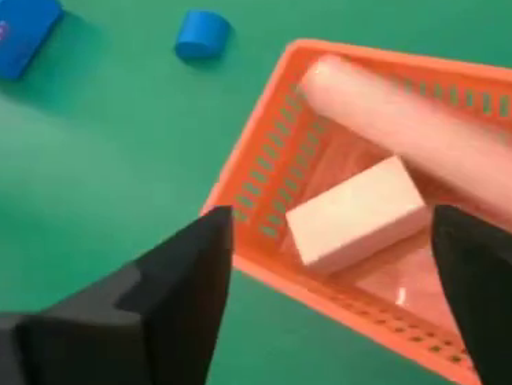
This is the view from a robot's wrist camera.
How much does the cream brick at (357, 212) measure along its longest side, in cm? Answer: Best guess, 5.9 cm.
Check whether the width of the cream brick at (357, 212) is under 8 cm. (yes/no) Answer: yes
The red tray at (299, 118) and the cream brick at (357, 212): which one is nearer to the camera? Answer: The cream brick is closest.
Find the distance between the long cream bar at (450, 142) and the camera. I need it in cm. Answer: Roughly 19.2 cm.
